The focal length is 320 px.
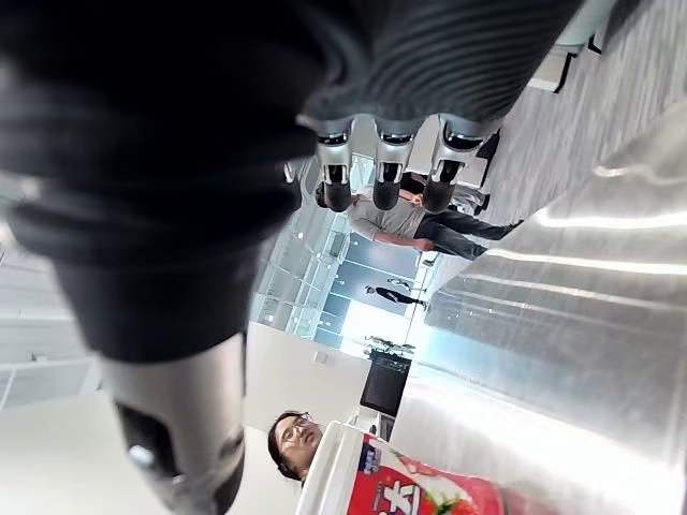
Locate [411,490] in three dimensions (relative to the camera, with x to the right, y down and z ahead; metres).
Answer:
(0.043, 0.123, 0.179)

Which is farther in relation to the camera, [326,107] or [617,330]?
[617,330]

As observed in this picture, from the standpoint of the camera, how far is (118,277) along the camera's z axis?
0.05 metres

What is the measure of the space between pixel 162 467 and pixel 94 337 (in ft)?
0.11

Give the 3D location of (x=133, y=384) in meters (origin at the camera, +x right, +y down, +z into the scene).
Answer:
(-0.039, 0.023, 0.064)

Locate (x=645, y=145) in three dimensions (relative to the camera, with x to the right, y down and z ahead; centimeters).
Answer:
(18.5, -7.3, 19.0)

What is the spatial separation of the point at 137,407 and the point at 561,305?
9.96 inches

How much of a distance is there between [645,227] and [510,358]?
0.486 feet

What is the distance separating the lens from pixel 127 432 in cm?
7.0

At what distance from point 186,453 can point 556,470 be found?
0.671 ft

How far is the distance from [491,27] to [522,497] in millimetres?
249

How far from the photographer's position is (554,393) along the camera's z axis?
0.21 m

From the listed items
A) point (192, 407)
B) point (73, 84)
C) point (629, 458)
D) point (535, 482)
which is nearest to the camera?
point (73, 84)

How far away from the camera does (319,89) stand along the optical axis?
0.06 meters

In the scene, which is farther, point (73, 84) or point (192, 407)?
point (192, 407)

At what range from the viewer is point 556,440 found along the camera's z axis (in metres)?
0.19

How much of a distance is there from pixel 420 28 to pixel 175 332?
0.08m

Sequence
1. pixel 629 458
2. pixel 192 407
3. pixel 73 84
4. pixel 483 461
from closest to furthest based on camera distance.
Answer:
1. pixel 73 84
2. pixel 192 407
3. pixel 629 458
4. pixel 483 461

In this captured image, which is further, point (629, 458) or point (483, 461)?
point (483, 461)

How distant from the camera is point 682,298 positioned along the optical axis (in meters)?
0.14

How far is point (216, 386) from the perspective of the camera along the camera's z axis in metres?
0.07

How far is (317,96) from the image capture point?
0.07 m

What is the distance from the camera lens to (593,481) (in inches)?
6.07
